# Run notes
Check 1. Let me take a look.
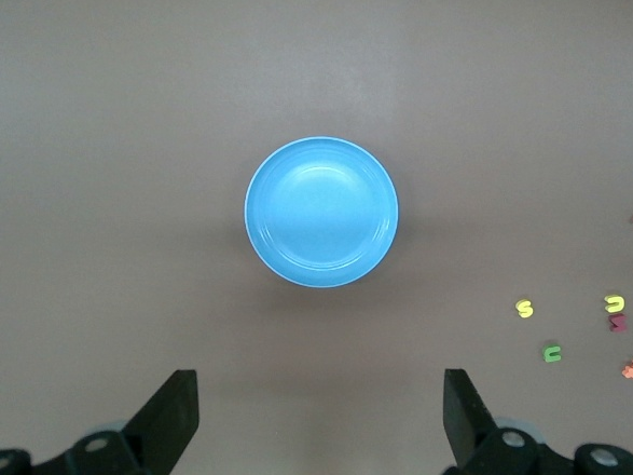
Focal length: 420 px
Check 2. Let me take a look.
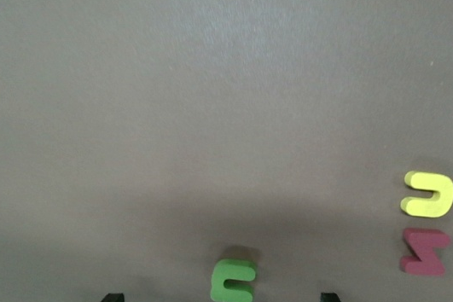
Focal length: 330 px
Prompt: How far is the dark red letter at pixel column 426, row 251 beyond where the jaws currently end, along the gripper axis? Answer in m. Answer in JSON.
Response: {"result_m": 0.015}

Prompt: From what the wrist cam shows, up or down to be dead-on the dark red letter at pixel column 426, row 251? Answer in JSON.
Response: {"result": "up"}

